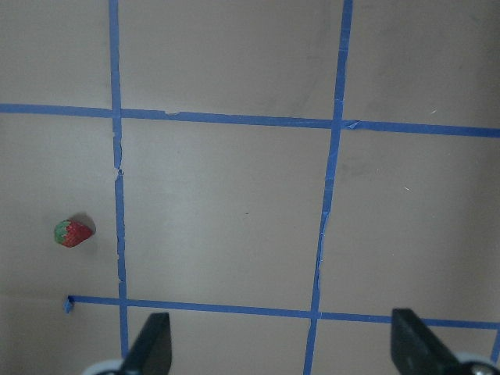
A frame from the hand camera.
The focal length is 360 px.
Query: Would the gripper have to move left or right to meet the strawberry near (70, 232)?
Result: Left
Query: How far ahead of your fingertips is the strawberry near (70, 232), counting only the way the gripper faces?
Result: 245 mm
